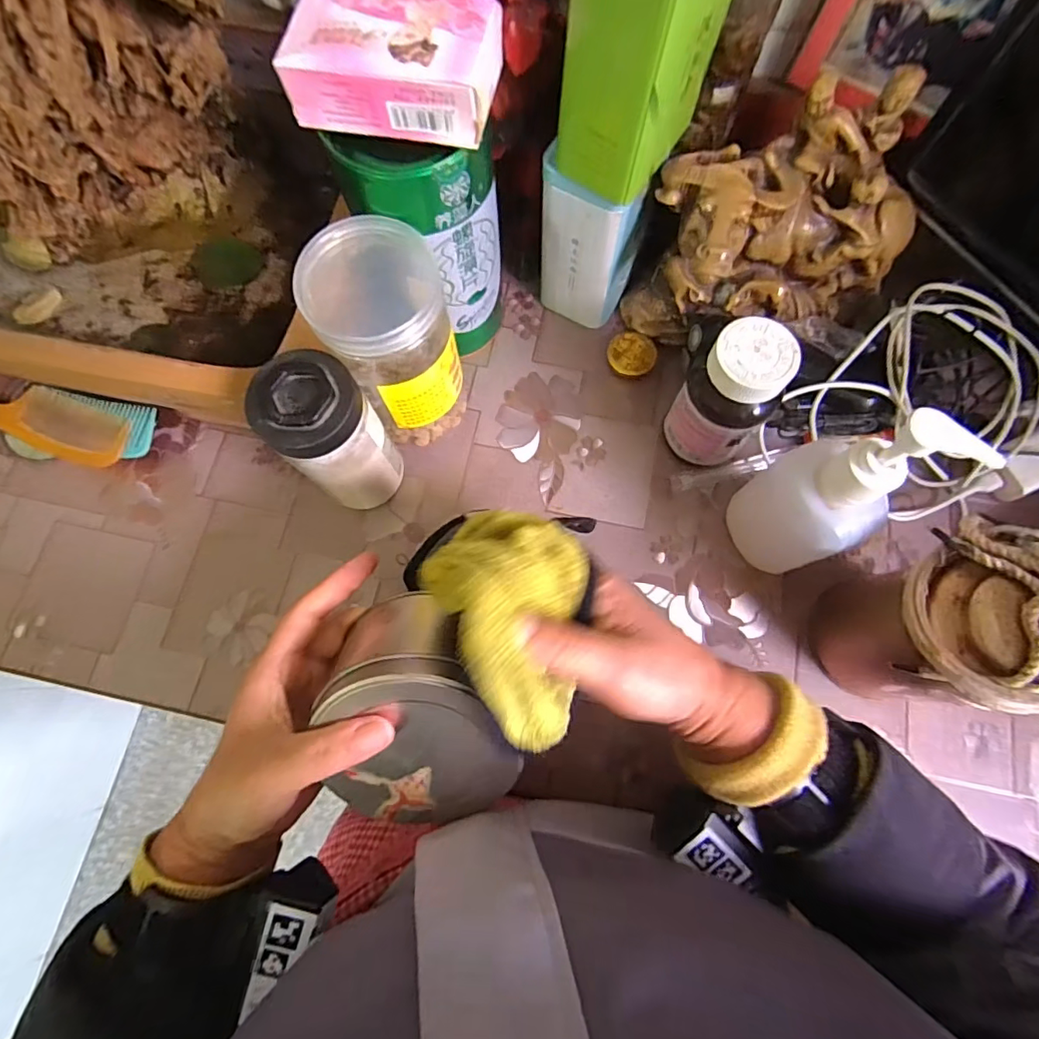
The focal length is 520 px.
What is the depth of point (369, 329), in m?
0.327
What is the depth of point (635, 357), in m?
0.436
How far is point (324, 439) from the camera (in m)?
0.333
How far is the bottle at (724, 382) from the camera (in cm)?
37.0
